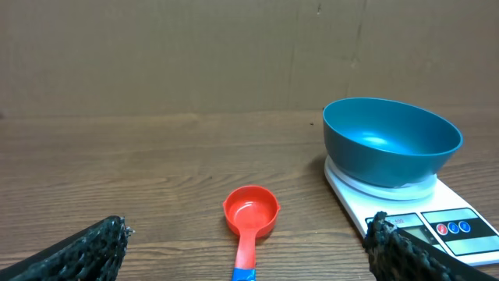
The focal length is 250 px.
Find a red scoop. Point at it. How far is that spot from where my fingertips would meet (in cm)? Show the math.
Where the fingertips would meet: pixel (247, 230), depth ≈ 9.5 cm
Red scoop: pixel (252, 207), depth ≈ 32.5 cm
Ahead = object depth − fingertip depth = 32.5 − 9.5 = 23.0 cm
Right of the fingertips ≈ 0.3 cm
Down from the fingertips ≈ 5.1 cm
Total distance = √(ahead² + right² + down²) = √(23.0² + 0.3² + 5.1²) = 23.6 cm
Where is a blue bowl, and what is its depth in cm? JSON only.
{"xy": [392, 143], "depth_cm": 39.6}
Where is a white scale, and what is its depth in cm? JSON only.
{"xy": [425, 208], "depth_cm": 30.9}
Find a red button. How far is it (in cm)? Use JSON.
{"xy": [440, 226], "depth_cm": 28.8}
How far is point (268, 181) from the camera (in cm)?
38.7
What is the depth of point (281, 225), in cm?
31.3
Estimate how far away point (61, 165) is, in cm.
41.9
